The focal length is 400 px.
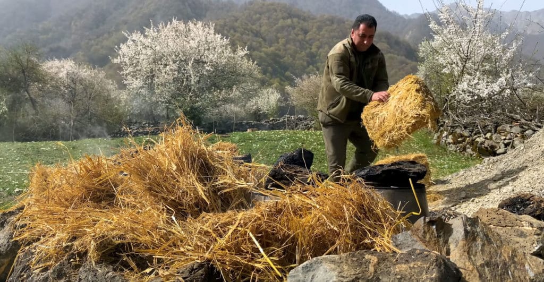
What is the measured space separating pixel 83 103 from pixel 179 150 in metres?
37.6

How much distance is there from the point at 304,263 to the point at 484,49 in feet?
56.6

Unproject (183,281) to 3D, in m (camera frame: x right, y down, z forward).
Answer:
(-0.43, 0.67, 1.90)

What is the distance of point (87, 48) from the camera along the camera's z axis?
242ft

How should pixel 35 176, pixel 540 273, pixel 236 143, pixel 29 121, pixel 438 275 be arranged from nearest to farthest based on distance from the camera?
pixel 438 275 < pixel 540 273 < pixel 35 176 < pixel 236 143 < pixel 29 121

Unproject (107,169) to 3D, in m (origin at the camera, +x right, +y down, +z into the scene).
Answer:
(-1.25, 0.22, 3.00)

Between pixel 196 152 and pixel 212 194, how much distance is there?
0.33 m

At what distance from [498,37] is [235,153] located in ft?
58.2

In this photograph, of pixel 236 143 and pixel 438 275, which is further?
pixel 236 143

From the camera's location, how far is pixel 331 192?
7.25ft

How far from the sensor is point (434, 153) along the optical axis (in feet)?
44.7

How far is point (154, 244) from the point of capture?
7.24 ft

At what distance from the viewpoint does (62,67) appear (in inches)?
1580

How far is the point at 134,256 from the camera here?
7.59 ft

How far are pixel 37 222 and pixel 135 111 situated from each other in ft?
122

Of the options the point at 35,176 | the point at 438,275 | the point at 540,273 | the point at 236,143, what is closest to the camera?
the point at 438,275

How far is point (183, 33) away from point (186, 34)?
12.1 inches

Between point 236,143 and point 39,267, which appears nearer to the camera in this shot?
point 39,267

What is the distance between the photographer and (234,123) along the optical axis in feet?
127

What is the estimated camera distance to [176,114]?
3606 centimetres

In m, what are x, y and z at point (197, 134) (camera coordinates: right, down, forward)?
(-0.56, -0.05, 2.98)

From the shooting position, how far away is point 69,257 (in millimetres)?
2414

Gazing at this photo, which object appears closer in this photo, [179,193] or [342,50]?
[179,193]
